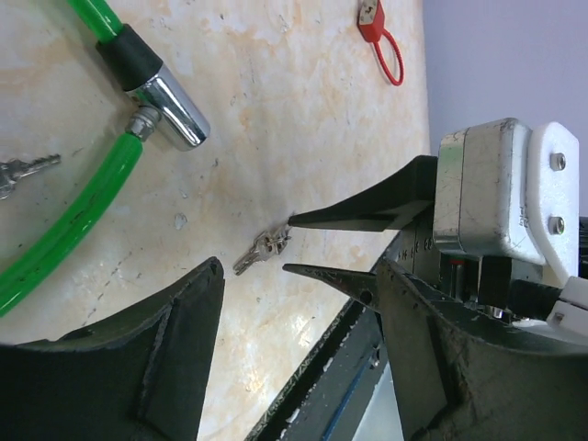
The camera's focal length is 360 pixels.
To grasp the small silver key @ (15, 169), the jaws have to slide left.
For the fingertips to be even with the small silver key @ (15, 169), the arm must advance 0.6 inches.
